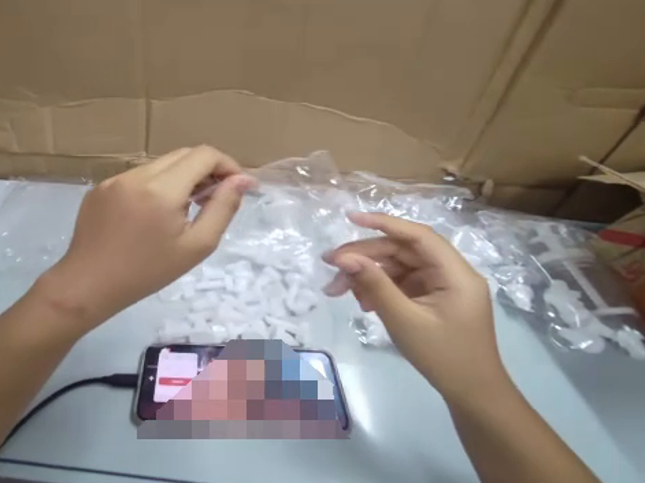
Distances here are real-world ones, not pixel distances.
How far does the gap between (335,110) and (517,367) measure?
0.367m

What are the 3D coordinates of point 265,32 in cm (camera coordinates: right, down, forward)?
(-5.1, -29.3, 42.0)

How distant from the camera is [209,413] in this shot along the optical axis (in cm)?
35.6

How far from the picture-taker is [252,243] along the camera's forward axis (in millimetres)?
486

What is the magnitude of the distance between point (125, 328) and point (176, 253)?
0.762ft

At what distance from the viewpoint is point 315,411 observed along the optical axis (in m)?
0.384

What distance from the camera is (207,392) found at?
1.153 feet

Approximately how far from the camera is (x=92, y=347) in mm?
374

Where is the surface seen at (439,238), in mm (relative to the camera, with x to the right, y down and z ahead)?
(61, -5, 279)

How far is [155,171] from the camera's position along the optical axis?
0.195 m

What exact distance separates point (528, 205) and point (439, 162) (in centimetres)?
16.6

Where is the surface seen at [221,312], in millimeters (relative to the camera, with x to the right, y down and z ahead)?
(-91, 83, 410)

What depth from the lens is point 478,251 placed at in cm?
52.9

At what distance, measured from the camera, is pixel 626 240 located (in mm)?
557

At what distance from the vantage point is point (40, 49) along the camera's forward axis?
390mm

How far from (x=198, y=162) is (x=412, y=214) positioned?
35.6 centimetres
